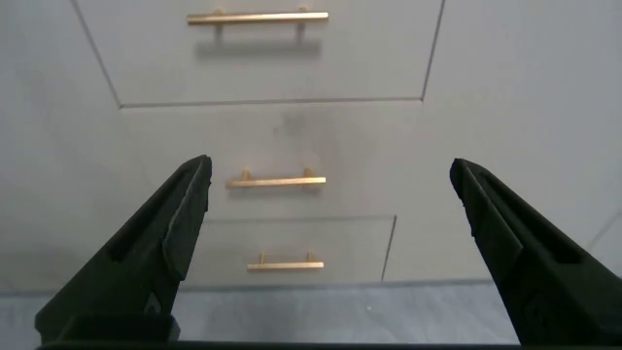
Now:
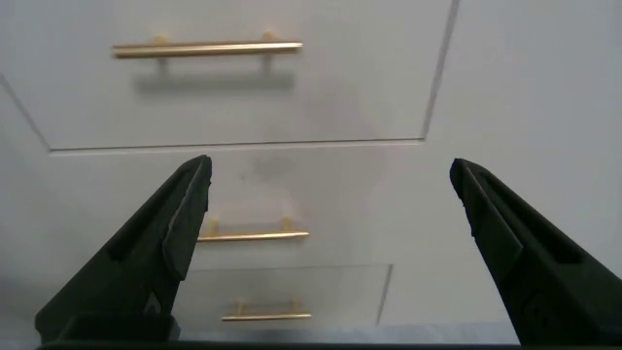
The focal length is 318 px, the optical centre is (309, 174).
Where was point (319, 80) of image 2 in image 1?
[340, 46]
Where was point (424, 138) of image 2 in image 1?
[422, 97]
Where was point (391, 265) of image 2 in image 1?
[395, 218]
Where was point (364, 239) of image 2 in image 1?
[372, 192]
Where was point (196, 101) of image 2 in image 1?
[242, 63]
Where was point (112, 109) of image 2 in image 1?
[175, 69]
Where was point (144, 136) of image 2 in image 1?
[197, 93]
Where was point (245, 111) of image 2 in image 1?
[280, 72]
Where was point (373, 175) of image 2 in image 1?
[381, 131]
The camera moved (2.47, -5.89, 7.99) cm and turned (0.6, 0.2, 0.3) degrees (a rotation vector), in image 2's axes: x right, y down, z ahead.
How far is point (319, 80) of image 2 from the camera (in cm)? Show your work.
Match in image 1: (340, 46)
Lens distortion: small
Corrected for the turn = (340, 46) rotated by (-0.6, -0.2, -0.3) degrees = (338, 50)
Parallax in y = 50 - 80 = -30 px
Pixels from centre = 50 - 174 = -124 px
Depth = (focal length · move down - pixels from centre · move ahead) / parallax = (318 · (-5.89) - (-124) · 7.99) / (-30) = (-1873.02 - (-990.76)) / (-30) = -882.26 / (-30) = 29.4 cm
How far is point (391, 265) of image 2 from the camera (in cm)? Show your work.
Match in image 1: (395, 218)
Lens distortion: small
Corrected for the turn = (395, 218) rotated by (-0.6, -0.2, -0.3) degrees = (394, 221)
Parallax in y = 221 - 265 = -44 px
Pixels from centre = 221 - 174 = 47 px
Depth = (focal length · move down - pixels from centre · move ahead) / parallax = (318 · (-5.89) - 47 · 7.99) / (-44) = (-1873.02 - 375.53) / (-44) = -2248.55 / (-44) = 51.1 cm
